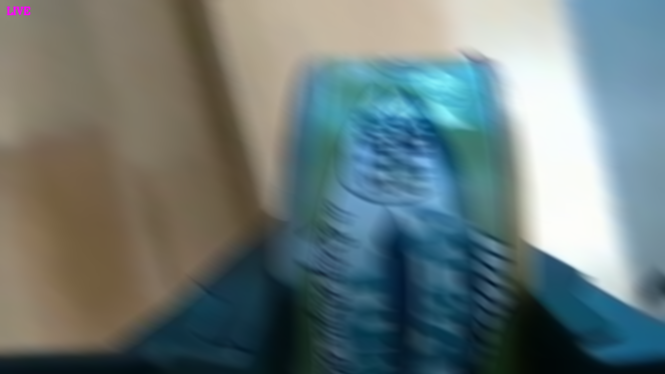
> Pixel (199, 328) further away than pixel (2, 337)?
No.
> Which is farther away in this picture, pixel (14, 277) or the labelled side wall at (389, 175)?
pixel (14, 277)
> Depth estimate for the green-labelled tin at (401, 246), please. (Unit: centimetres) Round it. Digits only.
7
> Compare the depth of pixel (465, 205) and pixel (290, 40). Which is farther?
pixel (290, 40)
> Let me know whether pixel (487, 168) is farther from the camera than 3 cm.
Yes.
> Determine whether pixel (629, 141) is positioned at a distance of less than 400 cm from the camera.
Yes.
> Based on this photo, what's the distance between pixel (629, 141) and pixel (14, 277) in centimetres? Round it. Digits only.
213
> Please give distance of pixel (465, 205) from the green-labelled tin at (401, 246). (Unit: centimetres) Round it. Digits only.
1
